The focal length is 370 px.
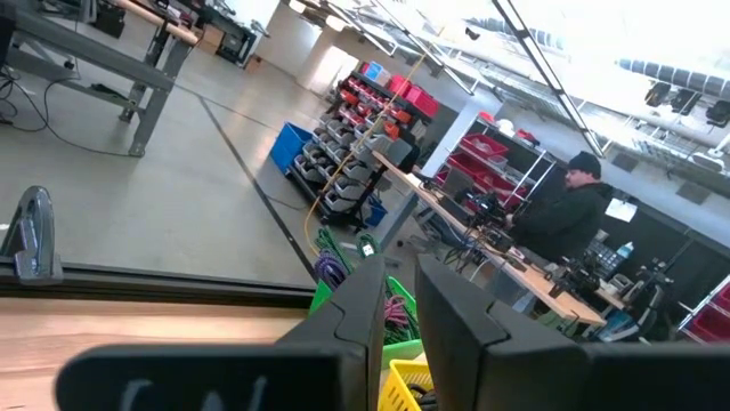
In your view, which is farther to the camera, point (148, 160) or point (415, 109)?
point (415, 109)

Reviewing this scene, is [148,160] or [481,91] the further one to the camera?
[481,91]

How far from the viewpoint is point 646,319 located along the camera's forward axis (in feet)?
11.482

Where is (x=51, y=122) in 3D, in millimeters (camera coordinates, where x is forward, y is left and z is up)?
(2088, 1806, 493)

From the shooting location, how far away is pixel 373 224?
366.2 centimetres

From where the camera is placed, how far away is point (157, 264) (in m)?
1.626

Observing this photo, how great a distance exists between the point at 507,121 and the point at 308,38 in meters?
2.924

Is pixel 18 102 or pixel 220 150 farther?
pixel 220 150

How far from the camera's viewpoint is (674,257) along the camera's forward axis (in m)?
3.798

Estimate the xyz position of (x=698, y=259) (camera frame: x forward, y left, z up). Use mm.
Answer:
(3691, -3337, -510)

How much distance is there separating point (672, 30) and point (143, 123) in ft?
12.872

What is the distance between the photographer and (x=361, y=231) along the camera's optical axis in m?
3.584

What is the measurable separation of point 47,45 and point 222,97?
2596 millimetres

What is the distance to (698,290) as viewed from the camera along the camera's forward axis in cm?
360.0

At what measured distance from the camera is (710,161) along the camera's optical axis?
11.354 feet

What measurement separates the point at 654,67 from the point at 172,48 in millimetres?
3748

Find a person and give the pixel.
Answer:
(572, 206)

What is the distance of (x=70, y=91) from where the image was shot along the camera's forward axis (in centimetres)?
254.1
